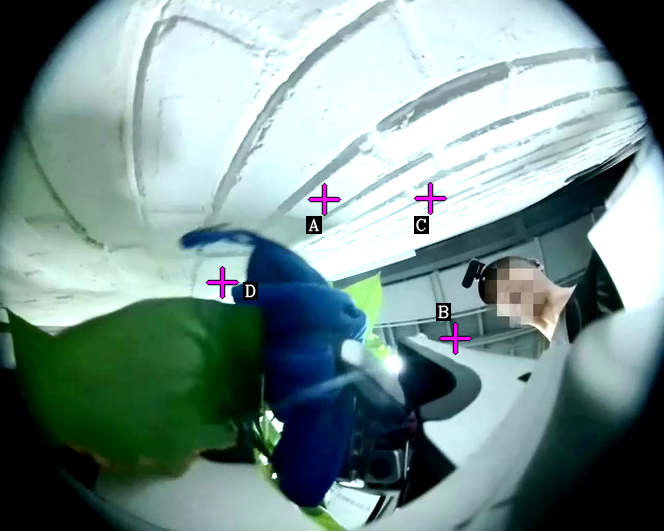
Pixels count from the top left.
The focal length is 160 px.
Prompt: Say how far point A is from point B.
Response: 270.0 cm

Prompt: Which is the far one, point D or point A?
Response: Point D

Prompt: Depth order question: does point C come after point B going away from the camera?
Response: No

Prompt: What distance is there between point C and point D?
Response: 58.2 cm

